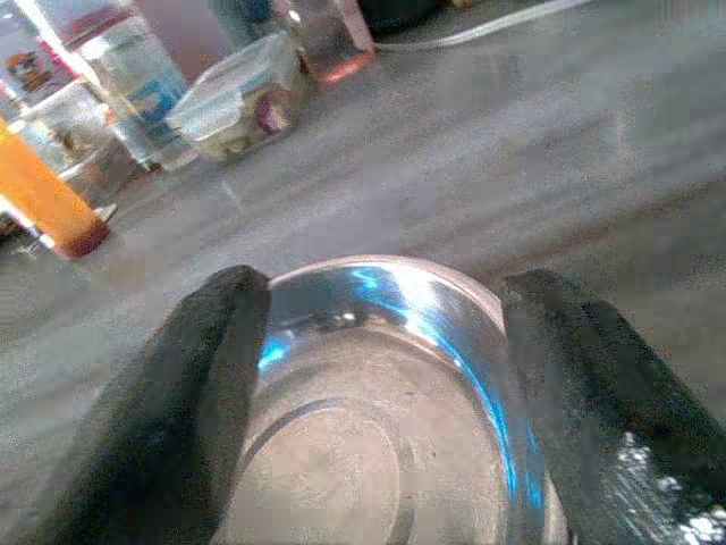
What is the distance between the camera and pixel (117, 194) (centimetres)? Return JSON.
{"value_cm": 44}
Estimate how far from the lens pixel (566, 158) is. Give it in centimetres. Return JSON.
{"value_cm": 18}
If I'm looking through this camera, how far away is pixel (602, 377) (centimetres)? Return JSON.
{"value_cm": 6}
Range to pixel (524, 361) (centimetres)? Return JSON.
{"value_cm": 9}
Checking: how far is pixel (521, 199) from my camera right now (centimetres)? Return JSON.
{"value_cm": 17}
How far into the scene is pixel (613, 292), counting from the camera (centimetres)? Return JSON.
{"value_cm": 12}
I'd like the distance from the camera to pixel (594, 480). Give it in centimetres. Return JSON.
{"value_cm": 6}
